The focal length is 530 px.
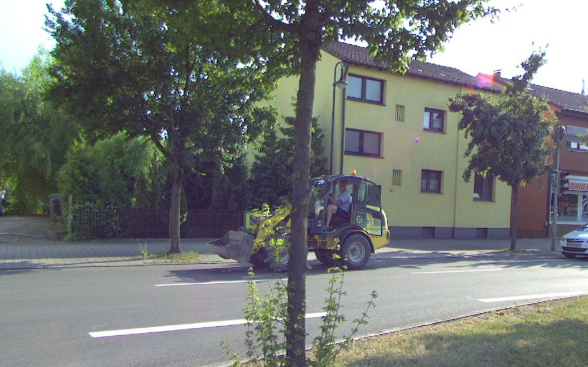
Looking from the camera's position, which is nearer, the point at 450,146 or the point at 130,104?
the point at 130,104

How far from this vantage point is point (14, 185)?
2539cm

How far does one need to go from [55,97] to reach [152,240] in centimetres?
569

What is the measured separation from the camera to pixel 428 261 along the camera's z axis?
1454 cm

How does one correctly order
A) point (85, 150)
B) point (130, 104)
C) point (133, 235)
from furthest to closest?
point (85, 150), point (133, 235), point (130, 104)

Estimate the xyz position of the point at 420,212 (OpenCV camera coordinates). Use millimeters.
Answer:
(5866, 1309, 24105)

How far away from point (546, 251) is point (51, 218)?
19170 mm

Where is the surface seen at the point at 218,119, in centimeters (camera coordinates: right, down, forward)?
(-207, -172, 1508)

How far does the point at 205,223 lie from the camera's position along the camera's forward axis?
1975cm

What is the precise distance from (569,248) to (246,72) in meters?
18.3

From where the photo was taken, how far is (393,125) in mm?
23385

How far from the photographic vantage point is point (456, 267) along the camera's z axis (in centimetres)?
1329

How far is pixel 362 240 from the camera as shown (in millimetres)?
13459

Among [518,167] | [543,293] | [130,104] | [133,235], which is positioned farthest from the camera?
[518,167]

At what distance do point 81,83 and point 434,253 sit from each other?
11746mm

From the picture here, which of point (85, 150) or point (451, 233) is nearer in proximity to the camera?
point (85, 150)

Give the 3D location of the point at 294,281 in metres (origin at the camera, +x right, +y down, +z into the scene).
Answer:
(0.01, 1.85, 10.38)

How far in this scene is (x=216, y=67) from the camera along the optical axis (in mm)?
3860

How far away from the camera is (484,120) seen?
19.2 meters

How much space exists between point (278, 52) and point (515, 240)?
23.4 m

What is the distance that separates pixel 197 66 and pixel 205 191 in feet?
67.7

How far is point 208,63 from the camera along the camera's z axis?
387cm
